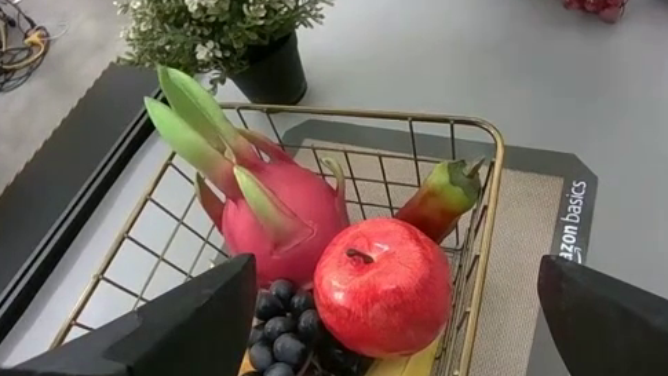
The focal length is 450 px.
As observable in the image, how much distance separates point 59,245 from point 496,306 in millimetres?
422

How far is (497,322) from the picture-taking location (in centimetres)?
30.5

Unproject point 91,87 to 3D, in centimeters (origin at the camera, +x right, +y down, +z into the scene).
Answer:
(-119.1, -49.4, 226.3)

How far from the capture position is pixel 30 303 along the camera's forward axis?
0.443 meters

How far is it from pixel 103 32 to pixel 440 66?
2.610m

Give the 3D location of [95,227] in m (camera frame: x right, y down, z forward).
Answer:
(-0.246, 0.042, 0.474)

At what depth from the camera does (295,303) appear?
279mm

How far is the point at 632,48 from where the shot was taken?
0.400 m

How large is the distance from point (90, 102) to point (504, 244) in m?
2.282

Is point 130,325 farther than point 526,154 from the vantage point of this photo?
No

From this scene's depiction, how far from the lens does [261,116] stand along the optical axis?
0.496 m

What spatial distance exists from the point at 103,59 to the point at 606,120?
254.6cm

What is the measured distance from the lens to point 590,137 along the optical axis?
36.4 centimetres

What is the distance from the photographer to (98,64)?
93.65 inches

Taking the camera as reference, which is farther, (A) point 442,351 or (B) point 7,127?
(B) point 7,127

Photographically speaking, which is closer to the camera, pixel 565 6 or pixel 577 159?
pixel 577 159

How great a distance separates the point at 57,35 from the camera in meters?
2.692

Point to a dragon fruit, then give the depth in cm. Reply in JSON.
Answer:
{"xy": [265, 219], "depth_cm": 27.6}
